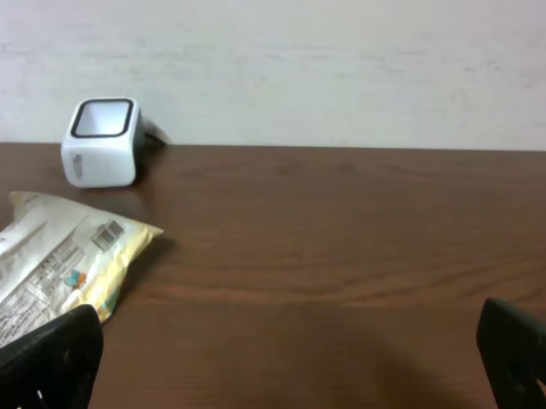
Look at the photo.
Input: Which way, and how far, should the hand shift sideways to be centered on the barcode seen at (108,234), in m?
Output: That's 0.141 metres left.
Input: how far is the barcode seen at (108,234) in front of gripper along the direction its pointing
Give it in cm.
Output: About 18.4 centimetres, forward only.
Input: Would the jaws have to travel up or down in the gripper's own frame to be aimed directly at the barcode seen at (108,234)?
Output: Move down.
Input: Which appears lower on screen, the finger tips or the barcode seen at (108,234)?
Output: In the picture, the finger tips appear lower than the barcode seen at (108,234).
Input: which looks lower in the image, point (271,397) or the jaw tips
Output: Point (271,397) is lower in the image.
